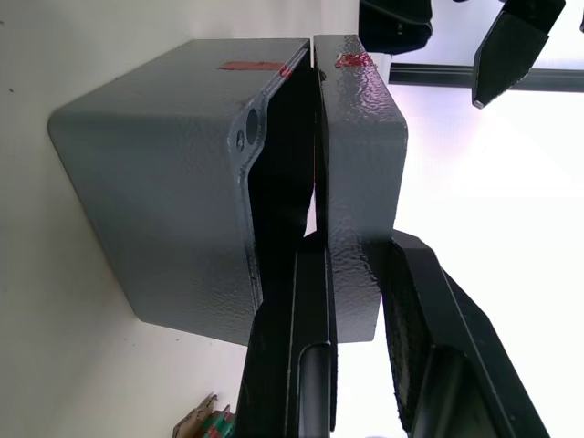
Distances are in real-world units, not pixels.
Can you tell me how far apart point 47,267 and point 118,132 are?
37mm

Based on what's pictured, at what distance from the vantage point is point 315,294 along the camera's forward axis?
6.7 centimetres

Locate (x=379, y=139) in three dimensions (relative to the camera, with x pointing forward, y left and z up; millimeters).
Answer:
(70, -18, 16)

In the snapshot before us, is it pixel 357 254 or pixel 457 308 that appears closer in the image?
pixel 457 308

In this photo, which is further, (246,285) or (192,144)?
(246,285)

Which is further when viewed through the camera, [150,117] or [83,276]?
[83,276]

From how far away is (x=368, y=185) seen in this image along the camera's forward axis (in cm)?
7.5

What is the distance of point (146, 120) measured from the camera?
0.069 meters

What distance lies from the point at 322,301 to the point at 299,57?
8.1cm

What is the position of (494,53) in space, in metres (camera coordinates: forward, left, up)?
(0.186, -0.108, 0.087)

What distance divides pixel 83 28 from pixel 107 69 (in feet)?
0.035

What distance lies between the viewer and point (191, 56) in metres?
0.106

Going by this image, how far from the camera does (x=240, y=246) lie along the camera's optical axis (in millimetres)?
80

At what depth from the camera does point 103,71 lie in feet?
0.293

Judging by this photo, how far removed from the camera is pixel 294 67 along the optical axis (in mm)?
105

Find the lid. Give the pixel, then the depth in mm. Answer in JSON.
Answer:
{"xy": [361, 136], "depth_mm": 70}

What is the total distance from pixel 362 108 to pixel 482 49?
0.493ft

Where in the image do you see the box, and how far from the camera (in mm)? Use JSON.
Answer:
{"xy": [163, 172], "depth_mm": 73}

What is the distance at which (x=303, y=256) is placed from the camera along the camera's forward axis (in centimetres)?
8.0
